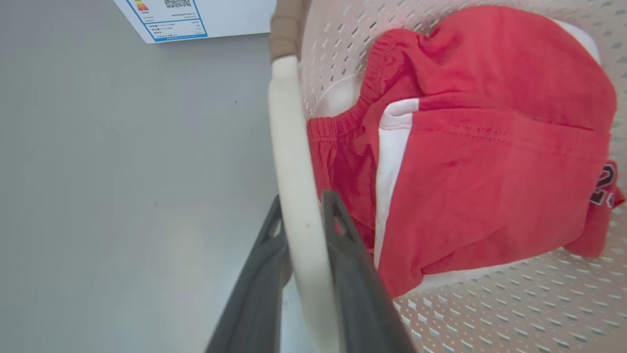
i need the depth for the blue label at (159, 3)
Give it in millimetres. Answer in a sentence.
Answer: The camera is separated from the blue label at (159, 3) by 288mm.
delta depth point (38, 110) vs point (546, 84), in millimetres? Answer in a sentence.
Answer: The range offset of point (38, 110) beyond point (546, 84) is 180mm.
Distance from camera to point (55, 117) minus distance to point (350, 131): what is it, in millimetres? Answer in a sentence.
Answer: Depth-wise, point (55, 117) exceeds point (350, 131) by 154mm.
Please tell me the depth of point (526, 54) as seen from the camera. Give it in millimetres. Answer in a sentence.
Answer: The distance between the camera and point (526, 54) comes out to 170mm.
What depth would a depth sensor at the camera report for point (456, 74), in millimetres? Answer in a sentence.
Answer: From the lens, point (456, 74) is about 165mm away.
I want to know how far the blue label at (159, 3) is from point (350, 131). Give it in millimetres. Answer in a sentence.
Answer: distance from the blue label at (159, 3) to point (350, 131) is roughly 262mm
